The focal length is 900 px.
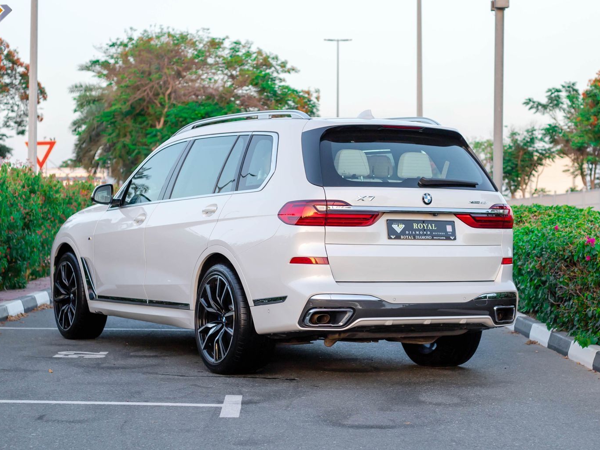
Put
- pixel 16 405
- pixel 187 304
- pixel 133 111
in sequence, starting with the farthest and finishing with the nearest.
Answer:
pixel 133 111, pixel 187 304, pixel 16 405

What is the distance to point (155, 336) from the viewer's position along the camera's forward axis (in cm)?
890

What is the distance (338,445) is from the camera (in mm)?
4613

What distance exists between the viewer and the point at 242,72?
42997 millimetres

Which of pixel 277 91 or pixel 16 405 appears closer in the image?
pixel 16 405

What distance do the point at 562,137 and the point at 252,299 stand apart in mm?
50707

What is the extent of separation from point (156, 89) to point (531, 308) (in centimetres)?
3445

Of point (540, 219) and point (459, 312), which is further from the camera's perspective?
point (540, 219)

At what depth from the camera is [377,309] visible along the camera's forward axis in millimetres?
5697

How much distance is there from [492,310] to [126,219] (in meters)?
3.30

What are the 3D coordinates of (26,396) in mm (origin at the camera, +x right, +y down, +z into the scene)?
(-1736, 1089, 5728)

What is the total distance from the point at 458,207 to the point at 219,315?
1848 millimetres

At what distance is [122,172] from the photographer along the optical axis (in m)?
47.9

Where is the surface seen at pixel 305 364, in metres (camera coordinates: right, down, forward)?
(0.04, 1.10, 7.13)

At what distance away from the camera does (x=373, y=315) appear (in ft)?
18.7

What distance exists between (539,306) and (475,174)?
303 centimetres

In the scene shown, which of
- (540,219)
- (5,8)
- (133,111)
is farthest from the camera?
(133,111)

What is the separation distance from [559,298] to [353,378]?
2.63m

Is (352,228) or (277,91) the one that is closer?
(352,228)

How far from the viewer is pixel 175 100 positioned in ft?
137

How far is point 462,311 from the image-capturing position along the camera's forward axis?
19.5 ft

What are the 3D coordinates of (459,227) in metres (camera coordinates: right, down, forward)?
(1.06, 0.02, 6.05)

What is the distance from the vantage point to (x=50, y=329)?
9.27m
